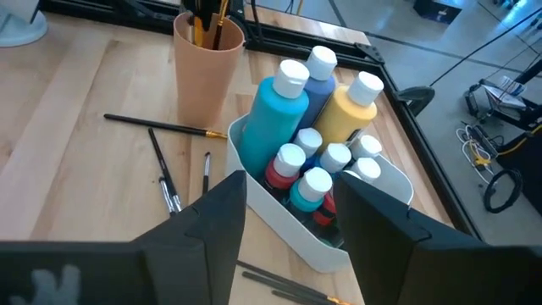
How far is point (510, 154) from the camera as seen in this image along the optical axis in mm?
2023

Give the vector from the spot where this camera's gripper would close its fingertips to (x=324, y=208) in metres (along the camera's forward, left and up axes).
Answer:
(0.171, -0.046, -0.038)

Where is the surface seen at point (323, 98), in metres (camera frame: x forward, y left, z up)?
(0.283, -0.057, 0.056)

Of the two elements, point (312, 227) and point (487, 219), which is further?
point (487, 219)

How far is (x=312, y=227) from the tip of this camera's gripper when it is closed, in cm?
20.4

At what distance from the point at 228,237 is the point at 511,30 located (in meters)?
5.746

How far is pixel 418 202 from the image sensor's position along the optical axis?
0.418 metres

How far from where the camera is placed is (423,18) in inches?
145.77

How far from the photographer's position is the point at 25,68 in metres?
0.358

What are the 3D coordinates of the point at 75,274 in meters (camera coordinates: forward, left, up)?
(0.035, 0.025, -0.016)

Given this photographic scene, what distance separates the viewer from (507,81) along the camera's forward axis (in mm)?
2642

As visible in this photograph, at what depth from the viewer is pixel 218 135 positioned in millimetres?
375

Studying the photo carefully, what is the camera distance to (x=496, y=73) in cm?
319.4

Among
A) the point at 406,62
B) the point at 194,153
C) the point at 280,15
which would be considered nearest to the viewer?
the point at 194,153

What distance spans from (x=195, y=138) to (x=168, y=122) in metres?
0.043

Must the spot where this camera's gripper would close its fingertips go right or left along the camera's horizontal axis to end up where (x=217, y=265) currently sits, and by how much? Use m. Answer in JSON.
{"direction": "left", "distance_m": 0.023}

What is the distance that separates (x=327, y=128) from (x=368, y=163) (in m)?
0.056

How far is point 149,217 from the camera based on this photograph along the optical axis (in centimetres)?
29.0

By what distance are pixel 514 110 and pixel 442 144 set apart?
40.87 inches

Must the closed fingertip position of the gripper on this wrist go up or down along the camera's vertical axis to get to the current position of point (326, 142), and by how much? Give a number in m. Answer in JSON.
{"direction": "up", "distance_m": 0.030}

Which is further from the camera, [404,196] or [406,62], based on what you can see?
[406,62]

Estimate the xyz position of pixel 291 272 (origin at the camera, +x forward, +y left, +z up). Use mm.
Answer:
(299, -25, -130)

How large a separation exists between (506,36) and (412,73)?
110.24 inches

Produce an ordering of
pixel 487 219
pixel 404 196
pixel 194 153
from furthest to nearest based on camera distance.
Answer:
pixel 487 219, pixel 194 153, pixel 404 196

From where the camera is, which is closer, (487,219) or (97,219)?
(97,219)

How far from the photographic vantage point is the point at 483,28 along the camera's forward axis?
4.110m

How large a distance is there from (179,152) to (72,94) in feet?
0.527
